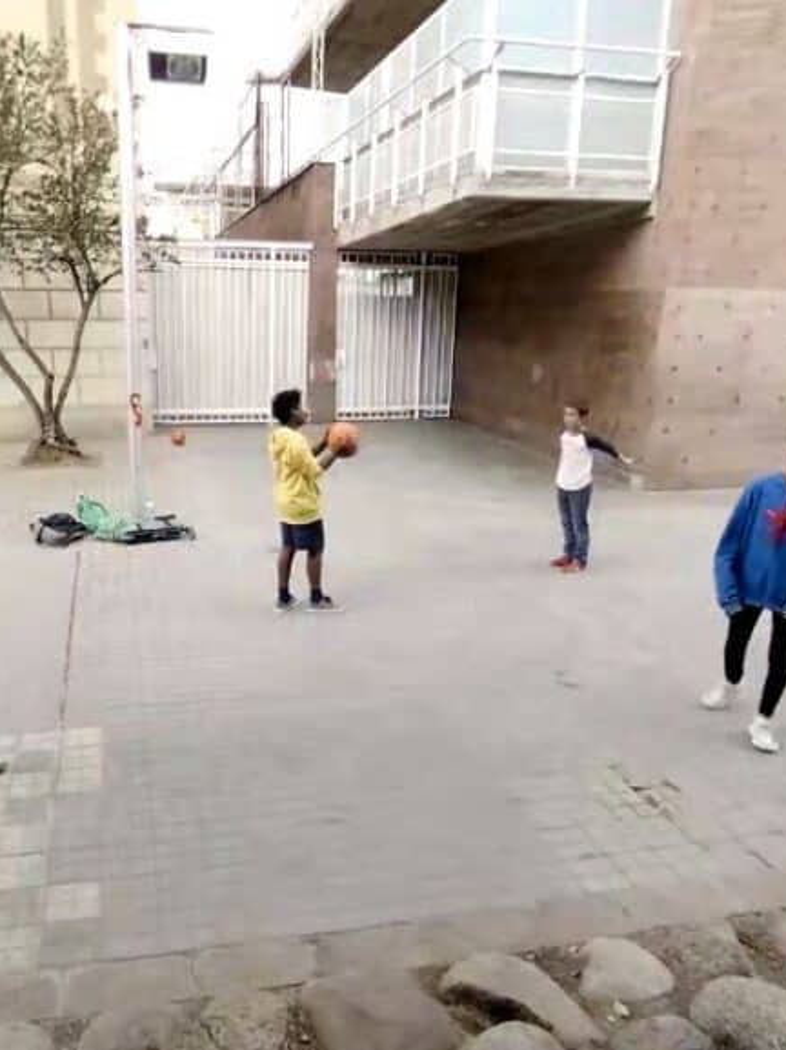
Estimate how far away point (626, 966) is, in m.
2.570
